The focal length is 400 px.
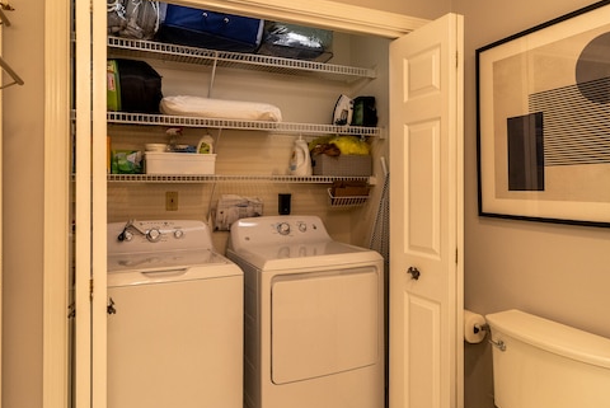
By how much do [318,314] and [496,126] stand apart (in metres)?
1.23

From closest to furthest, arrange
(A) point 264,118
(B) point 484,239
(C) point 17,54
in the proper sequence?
(C) point 17,54 → (B) point 484,239 → (A) point 264,118

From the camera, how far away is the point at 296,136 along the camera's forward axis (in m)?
2.85

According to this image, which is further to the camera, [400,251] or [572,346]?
[400,251]

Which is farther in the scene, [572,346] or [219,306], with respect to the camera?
[219,306]

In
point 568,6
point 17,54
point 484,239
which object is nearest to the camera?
point 17,54

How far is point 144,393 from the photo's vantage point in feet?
5.39

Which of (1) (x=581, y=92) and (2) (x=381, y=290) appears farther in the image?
(2) (x=381, y=290)

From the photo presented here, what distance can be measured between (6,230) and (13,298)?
232 mm

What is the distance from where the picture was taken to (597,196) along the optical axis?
148cm

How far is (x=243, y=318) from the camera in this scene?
197 centimetres

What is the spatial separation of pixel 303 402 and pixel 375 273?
2.51 feet

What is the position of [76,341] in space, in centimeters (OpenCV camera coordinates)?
(-62, 37, 105)

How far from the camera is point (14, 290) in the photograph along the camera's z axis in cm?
132

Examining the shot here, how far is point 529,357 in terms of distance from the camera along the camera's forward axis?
1.48m

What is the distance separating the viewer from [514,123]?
5.85ft

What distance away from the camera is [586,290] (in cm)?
152

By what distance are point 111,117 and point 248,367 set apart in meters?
1.50

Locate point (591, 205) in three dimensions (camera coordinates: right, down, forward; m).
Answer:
(1.04, 0.01, 1.49)

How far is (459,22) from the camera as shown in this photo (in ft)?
5.74

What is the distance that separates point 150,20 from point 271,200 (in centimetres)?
129

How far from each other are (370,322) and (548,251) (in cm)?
93

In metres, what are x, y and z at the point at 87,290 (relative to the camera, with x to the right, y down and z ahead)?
(-0.60, 0.24, 1.06)
